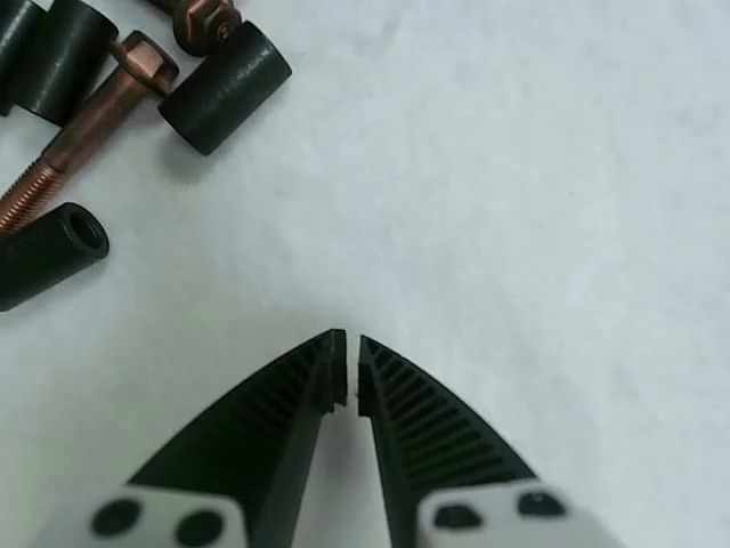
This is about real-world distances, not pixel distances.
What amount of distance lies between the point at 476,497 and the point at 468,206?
0.265ft

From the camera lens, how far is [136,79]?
0.142 m

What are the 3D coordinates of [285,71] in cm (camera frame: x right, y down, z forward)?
(-2.5, -5.6, 14.2)

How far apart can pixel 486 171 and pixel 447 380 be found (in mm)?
57

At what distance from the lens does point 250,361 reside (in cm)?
14.3

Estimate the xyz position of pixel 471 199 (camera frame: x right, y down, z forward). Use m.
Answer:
(0.026, -0.020, 0.139)

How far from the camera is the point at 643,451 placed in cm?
12.7

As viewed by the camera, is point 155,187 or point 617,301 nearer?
point 617,301

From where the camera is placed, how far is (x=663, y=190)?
0.132 metres

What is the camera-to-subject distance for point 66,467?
147 mm

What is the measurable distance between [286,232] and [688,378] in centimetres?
11.0

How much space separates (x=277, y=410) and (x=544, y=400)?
69 millimetres

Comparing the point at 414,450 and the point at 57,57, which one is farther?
the point at 57,57

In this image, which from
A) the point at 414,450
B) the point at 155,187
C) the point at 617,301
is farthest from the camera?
the point at 155,187

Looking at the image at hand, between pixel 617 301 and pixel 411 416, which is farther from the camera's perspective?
pixel 617 301

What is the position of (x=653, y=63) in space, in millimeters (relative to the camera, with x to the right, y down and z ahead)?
(73, -55, 136)

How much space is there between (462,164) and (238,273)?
69 mm

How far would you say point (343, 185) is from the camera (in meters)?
0.144

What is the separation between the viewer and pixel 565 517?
7.4 cm

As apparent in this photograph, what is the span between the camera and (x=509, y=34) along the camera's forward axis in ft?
0.466

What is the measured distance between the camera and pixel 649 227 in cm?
13.2

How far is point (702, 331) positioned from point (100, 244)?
0.162 meters

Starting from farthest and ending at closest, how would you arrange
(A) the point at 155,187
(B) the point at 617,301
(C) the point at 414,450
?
(A) the point at 155,187 → (B) the point at 617,301 → (C) the point at 414,450
